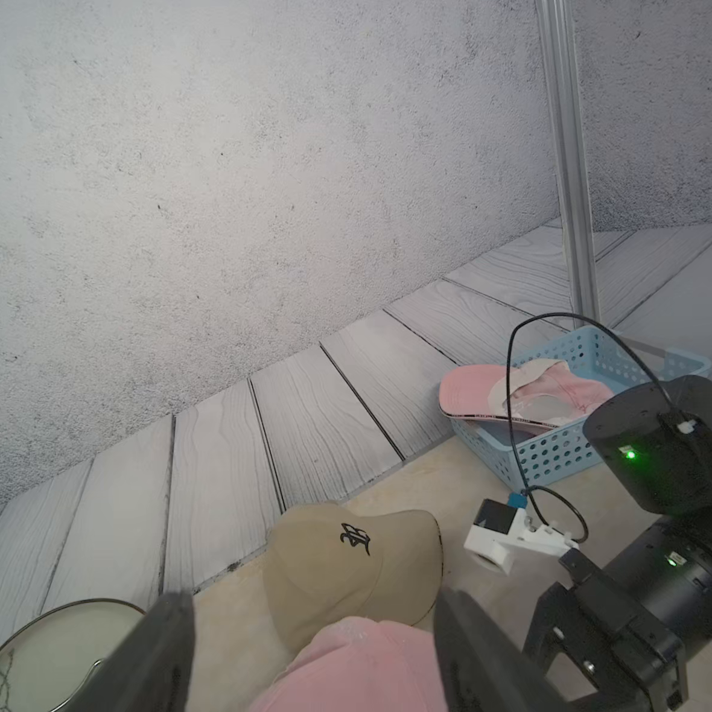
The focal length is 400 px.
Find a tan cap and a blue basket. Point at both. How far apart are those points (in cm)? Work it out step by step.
Tan cap: pixel (345, 565), depth: about 47.3 cm
Blue basket: pixel (559, 454), depth: about 51.5 cm
Difference across the image: about 29.8 cm
Depth difference = 51.5 - 47.3 = 4.2 cm
Straight-line distance = sqrt(difference across the image^2 + depth difference^2) = sqrt(29.8^2 + 4.2^2) = 30.1 cm
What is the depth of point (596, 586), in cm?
24.4
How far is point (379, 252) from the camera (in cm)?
63.9
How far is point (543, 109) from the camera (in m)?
0.666
